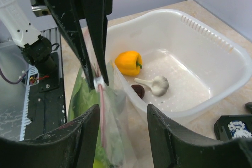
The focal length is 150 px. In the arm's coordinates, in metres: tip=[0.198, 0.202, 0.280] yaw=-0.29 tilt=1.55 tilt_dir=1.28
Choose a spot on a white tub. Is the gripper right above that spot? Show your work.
White tub: pixel (222, 46)
Where the gripper would land: (133, 167)
Error right in the image ~ 0.233 m
Error up in the image ~ 0.234 m
Image right, in the arm's axes = (cos(yaw), sin(yaw)) = (cos(-0.29), sin(-0.29)) = (0.958, -0.286)
Image up, in the arm's axes = (-sin(yaw), cos(yaw)) = (0.286, 0.958)
Move = error right * image right + error up * image up = 0.233 * (0.958, -0.286) + 0.234 * (0.286, 0.958) = (0.290, 0.158) m
Goal = tip + move = (0.198, 0.202) + (0.290, 0.158) = (0.488, 0.360) m
Distance to move = sqrt(0.290**2 + 0.158**2) = 0.330 m
Lined up (within 0.02 m)? 0.330 >= 0.02, so no
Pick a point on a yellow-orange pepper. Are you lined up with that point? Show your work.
Yellow-orange pepper: pixel (128, 63)
Where the gripper would land: (133, 167)
Error right in the image ~ -0.003 m
Error up in the image ~ 0.276 m
Image right, in the arm's axes = (cos(yaw), sin(yaw)) = (cos(-0.29), sin(-0.29)) = (0.958, -0.286)
Image up, in the arm's axes = (-sin(yaw), cos(yaw)) = (0.286, 0.958)
Move = error right * image right + error up * image up = -0.003 * (0.958, -0.286) + 0.276 * (0.286, 0.958) = (0.076, 0.265) m
Goal = tip + move = (0.198, 0.202) + (0.076, 0.265) = (0.274, 0.467) m
Distance to move = sqrt(0.076**2 + 0.265**2) = 0.276 m
Lined up (within 0.02 m)? 0.276 >= 0.02, so no
